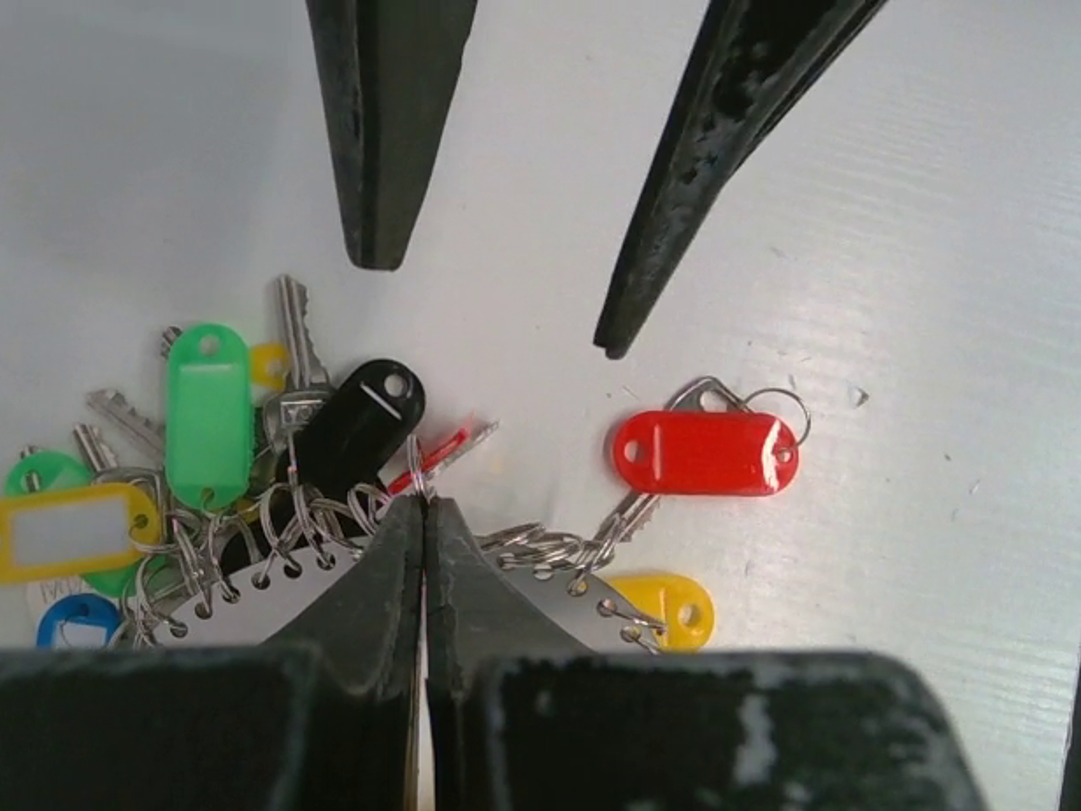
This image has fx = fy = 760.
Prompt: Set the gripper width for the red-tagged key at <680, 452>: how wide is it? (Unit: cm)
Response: 2.1 centimetres

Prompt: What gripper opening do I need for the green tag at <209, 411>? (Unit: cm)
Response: 2.2 centimetres

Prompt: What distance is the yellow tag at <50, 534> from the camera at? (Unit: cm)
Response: 19.4 centimetres

